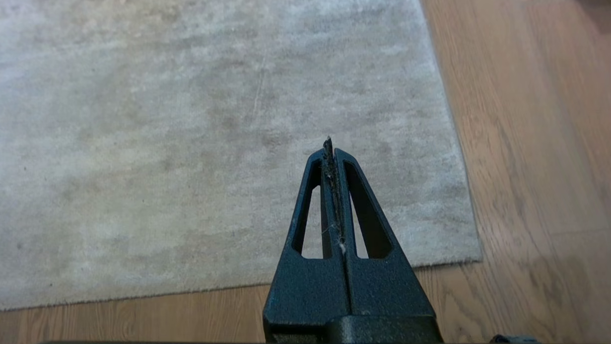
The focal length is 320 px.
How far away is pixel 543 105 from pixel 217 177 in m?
0.790

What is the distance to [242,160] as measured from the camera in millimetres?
763

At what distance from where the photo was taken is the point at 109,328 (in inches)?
26.24

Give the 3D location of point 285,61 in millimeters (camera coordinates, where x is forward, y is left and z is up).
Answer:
(842, 51, 287)

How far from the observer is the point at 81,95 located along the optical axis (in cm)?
85.2

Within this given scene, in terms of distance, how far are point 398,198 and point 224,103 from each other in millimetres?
482

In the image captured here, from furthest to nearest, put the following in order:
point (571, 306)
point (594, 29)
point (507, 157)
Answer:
point (594, 29) → point (507, 157) → point (571, 306)

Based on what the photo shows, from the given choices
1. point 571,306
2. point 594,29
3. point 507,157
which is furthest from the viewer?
point 594,29

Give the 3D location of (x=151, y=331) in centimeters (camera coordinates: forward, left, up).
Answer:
(65.9, 32.0, -33.2)

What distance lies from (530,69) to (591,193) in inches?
12.79

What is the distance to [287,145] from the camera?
0.767 meters

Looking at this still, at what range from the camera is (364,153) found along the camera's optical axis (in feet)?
2.262

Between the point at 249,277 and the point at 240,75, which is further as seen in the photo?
the point at 240,75

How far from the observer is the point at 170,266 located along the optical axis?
0.693 metres

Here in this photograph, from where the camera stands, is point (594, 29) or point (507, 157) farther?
point (594, 29)

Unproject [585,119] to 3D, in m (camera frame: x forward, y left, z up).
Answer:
(0.743, -0.649, 0.121)

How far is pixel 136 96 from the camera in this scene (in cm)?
83.9

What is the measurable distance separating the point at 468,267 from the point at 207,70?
0.779 m

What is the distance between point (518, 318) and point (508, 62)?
599mm

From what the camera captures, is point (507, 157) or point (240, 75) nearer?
point (507, 157)

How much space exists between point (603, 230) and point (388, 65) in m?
0.586

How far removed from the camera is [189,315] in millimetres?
664

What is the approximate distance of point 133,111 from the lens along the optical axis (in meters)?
0.827
